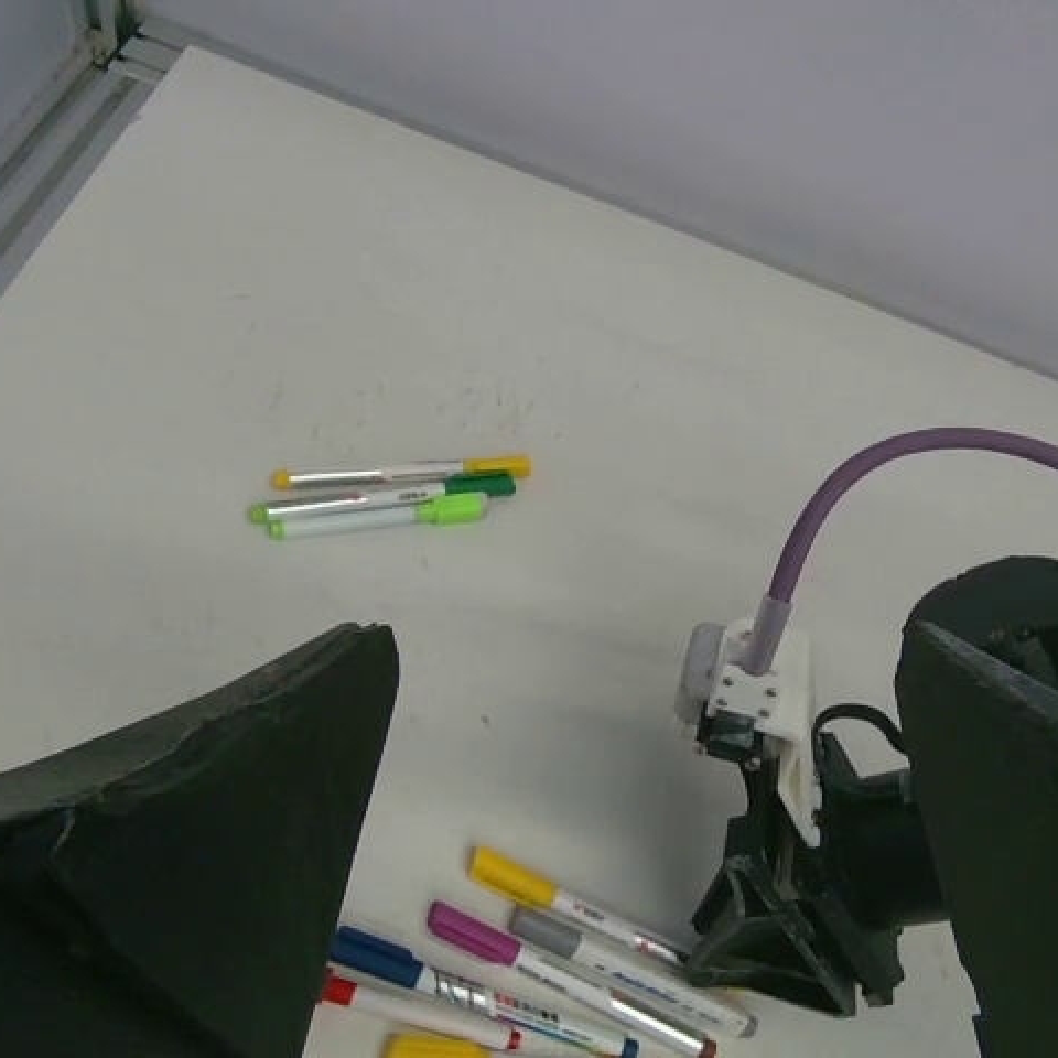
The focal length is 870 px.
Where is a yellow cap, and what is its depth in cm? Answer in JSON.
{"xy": [494, 871], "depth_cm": 38.1}
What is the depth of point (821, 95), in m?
0.614
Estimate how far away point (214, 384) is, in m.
0.463
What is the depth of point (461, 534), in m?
0.473
